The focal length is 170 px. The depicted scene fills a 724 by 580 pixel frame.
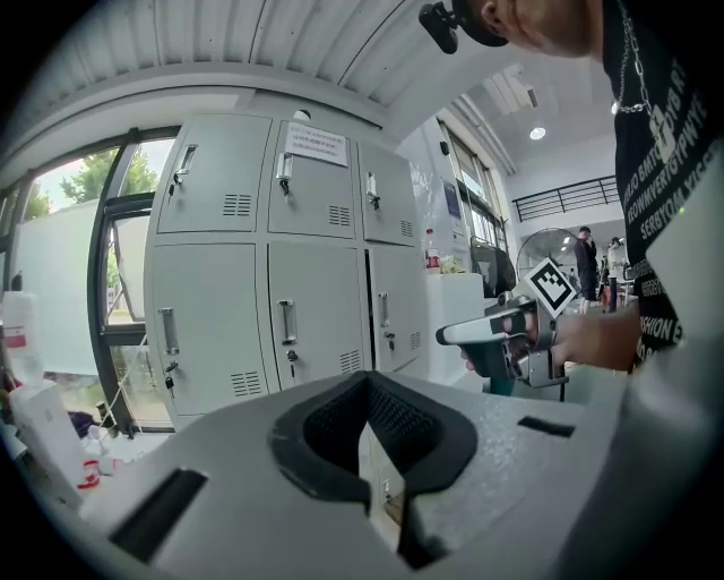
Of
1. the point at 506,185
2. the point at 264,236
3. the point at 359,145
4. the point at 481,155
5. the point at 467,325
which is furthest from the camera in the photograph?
the point at 506,185

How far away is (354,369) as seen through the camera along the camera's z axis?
0.500 meters

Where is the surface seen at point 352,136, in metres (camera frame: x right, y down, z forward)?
(-0.040, -0.604, 0.546)

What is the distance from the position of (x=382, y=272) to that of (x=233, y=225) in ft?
1.474

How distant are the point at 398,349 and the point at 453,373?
1.237 feet

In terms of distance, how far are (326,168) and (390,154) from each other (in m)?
0.354

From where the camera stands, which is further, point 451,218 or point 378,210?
point 451,218

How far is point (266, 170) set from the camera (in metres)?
0.391

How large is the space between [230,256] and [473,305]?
1041mm

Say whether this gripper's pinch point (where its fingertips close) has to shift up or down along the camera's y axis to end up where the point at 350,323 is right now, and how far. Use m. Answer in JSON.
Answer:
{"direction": "down", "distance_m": 0.050}

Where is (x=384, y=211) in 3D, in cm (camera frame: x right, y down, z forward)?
(7.9, -28.6, 59.6)

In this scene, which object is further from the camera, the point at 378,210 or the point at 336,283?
the point at 378,210

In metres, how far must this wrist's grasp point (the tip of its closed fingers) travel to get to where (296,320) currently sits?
0.352

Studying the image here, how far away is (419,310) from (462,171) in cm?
352.1

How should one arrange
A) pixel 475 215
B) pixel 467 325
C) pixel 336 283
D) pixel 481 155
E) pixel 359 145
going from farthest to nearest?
pixel 481 155 > pixel 475 215 > pixel 359 145 > pixel 336 283 > pixel 467 325

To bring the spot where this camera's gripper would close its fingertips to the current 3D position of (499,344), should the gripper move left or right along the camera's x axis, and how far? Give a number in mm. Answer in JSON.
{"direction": "right", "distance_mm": 193}

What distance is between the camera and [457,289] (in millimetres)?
732

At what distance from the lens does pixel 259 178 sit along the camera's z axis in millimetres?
383

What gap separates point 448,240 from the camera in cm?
97.0

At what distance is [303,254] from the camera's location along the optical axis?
0.438 m

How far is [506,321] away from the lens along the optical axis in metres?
0.170

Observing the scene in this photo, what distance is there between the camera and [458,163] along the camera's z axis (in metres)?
2.552

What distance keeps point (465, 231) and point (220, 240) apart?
223.5 cm

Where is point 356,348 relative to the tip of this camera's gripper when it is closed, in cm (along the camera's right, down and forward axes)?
(-2.5, 13.1, 39.9)

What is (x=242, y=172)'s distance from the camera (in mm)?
357

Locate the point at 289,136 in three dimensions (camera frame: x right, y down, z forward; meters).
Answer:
(-0.238, -0.493, 0.419)

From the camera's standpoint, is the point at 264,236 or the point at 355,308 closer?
the point at 264,236
